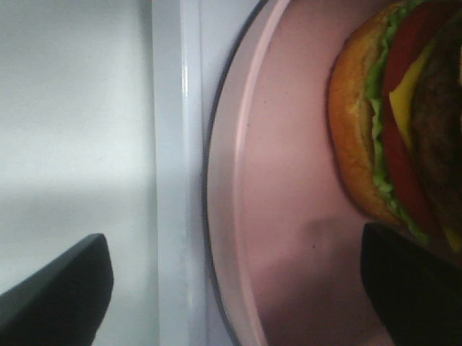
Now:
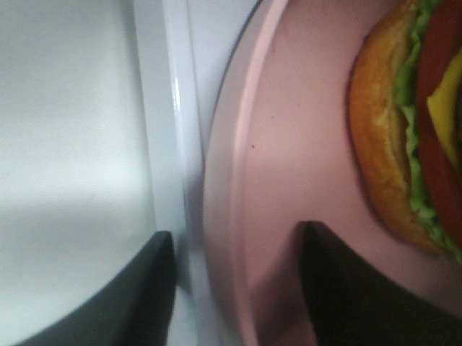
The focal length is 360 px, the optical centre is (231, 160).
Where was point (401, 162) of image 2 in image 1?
[368, 145]
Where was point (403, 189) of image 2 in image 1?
[368, 168]
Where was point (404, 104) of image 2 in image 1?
[372, 97]
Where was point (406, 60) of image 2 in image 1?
[376, 61]
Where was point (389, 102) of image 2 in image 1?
[360, 95]
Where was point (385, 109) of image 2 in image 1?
[357, 100]
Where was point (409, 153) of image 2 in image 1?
[374, 138]
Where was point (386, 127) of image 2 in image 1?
[357, 115]
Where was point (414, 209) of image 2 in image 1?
[376, 184]
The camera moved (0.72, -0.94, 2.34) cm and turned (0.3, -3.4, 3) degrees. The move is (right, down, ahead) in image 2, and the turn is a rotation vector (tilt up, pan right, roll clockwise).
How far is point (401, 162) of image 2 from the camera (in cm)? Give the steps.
In image 1: (368, 145)
Lens distortion: small
Without the rotation = (368, 145) rotated by (-0.3, 3.4, -3) degrees = (392, 139)
Parallax in y = 139 - 162 = -23 px
Pixels from centre = 139 - 160 = -21 px
Depth = (focal length * move down - pixels from centre * move ahead) / parallax = (360 * (-0.94) - (-21) * 2.34) / (-23) = (-338.4 - (-49.14)) / (-23) = -289.26 / (-23) = 12.6 cm
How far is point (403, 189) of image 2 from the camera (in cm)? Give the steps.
In image 1: (368, 168)
Lens distortion: small
Without the rotation = (368, 168) rotated by (-0.3, 3.4, -3) degrees = (393, 162)
Parallax in y = 162 - 189 = -27 px
Pixels from centre = 162 - 160 = 2 px
Depth = (focal length * move down - pixels from centre * move ahead) / parallax = (360 * (-0.94) - 2 * 2.34) / (-27) = (-338.4 - 4.68) / (-27) = -343.08 / (-27) = 12.7 cm
